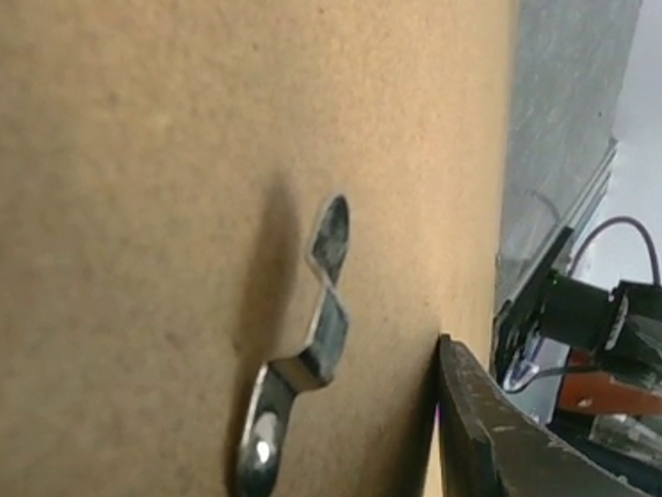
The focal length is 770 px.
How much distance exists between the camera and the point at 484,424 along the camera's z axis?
94 millimetres

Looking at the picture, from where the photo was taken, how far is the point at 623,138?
36.40 inches

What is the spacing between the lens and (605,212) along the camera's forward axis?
39.00 inches

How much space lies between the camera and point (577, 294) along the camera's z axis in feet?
2.292

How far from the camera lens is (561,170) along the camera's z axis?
0.687 m

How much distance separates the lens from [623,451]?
1065 millimetres

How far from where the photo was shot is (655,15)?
83.1cm

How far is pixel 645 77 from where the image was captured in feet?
2.864

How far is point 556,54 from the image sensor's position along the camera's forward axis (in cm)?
53.5
